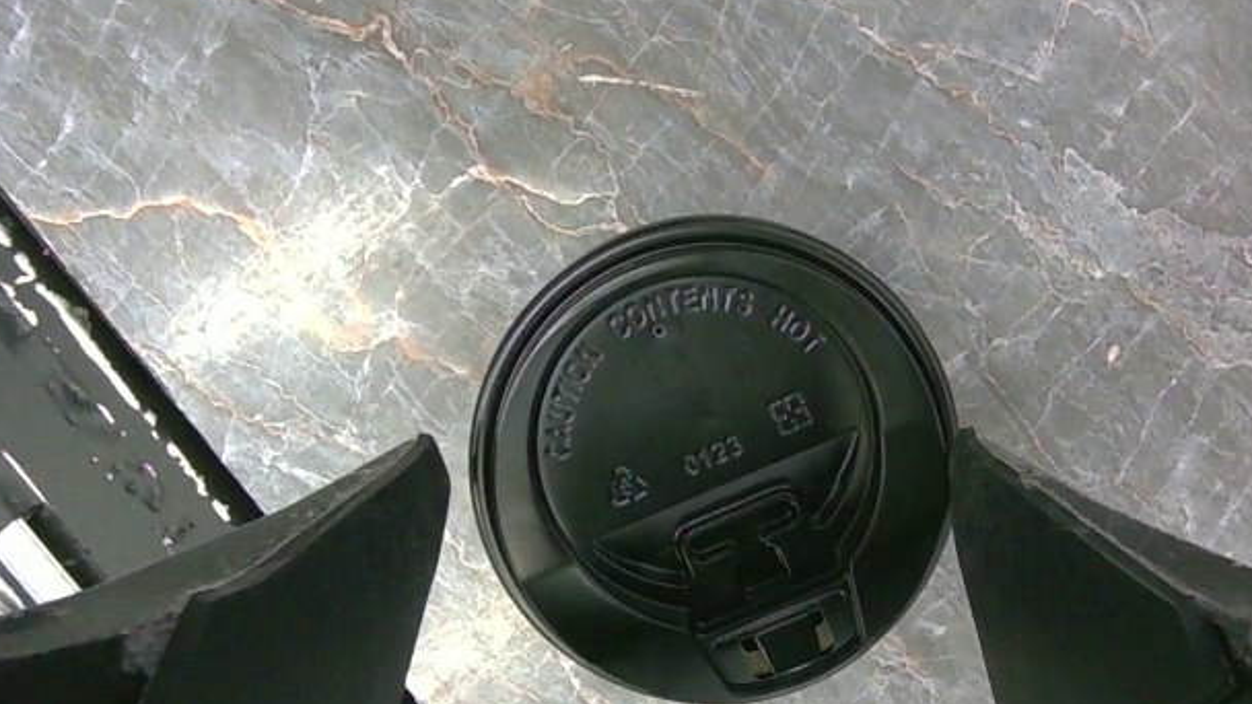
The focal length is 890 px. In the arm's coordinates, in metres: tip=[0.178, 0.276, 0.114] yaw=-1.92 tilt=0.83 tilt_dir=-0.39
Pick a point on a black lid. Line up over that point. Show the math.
Black lid: at (711, 427)
Going straight down, the gripper lands at: (694, 455)
Gap right in the image: about 0.004 m
Gap up in the image: about 0.005 m
Image right, in the arm's axes = (cos(yaw), sin(yaw)) = (cos(-1.92), sin(-1.92)) = (-0.342, -0.940)
Image up, in the arm's axes = (-sin(yaw), cos(yaw)) = (0.940, -0.342)
Move = gap right * image right + gap up * image up = 0.004 * (-0.342, -0.940) + 0.005 * (0.940, -0.342) = (0.003, -0.005) m
New position = tip + move = (0.178, 0.276) + (0.003, -0.005) = (0.181, 0.271) m
Length of the move = sqrt(0.003^2 + (-0.005)^2) = 0.006 m
Lined up to begin with (within 0.02 m)? 0.006 < 0.02, so yes
